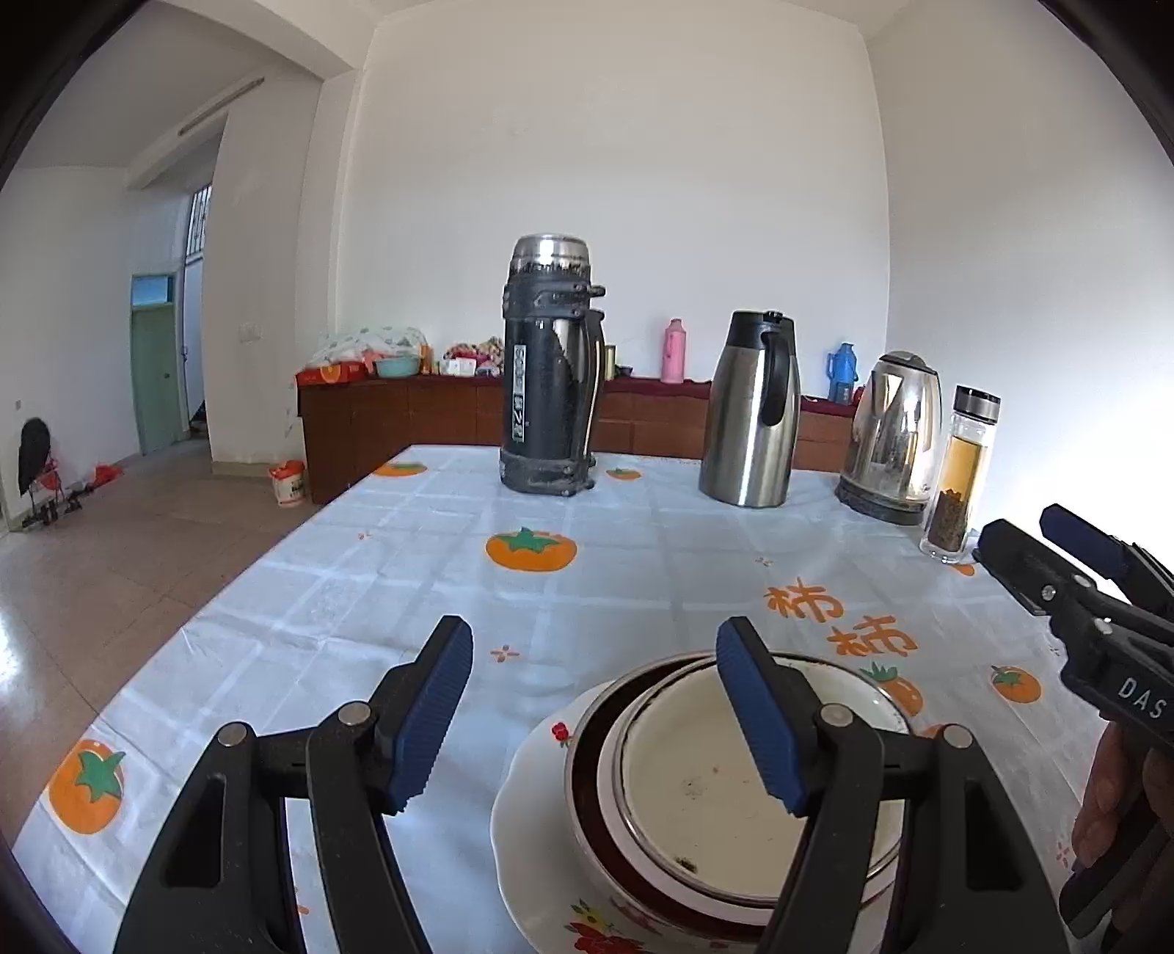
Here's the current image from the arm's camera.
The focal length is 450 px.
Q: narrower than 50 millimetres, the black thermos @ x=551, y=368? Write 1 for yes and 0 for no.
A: 0
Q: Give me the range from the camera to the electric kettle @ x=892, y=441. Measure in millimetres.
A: About 548 millimetres.
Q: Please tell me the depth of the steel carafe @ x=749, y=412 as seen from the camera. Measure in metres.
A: Roughly 0.543 metres from the viewpoint.
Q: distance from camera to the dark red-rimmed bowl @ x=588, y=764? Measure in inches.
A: It's roughly 5.0 inches from the lens.
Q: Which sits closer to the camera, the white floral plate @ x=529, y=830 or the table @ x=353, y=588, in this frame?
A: The white floral plate is closer to the camera.
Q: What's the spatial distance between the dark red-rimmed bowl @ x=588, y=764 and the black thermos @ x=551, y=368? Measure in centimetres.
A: Just about 47.2 centimetres.
